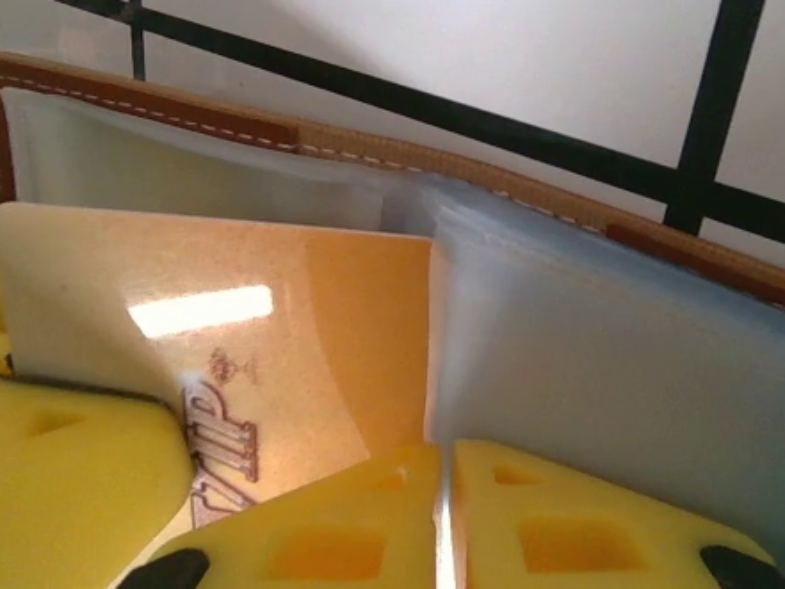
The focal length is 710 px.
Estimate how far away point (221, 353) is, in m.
0.094
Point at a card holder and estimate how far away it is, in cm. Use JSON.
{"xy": [723, 406], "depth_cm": 6.9}
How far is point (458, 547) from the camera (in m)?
0.083
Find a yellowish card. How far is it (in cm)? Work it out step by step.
Location: (226, 319)
Opposite edges: (15, 356), (423, 388)
Size in the image = √((423 − 15)² + (388 − 356)²) = 409 px
True size ≈ 5.4 cm
Distance from the camera = focal length × true size ÷ size in the image = 710 × 5.4 ÷ 409 = 9.4 cm
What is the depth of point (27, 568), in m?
0.079
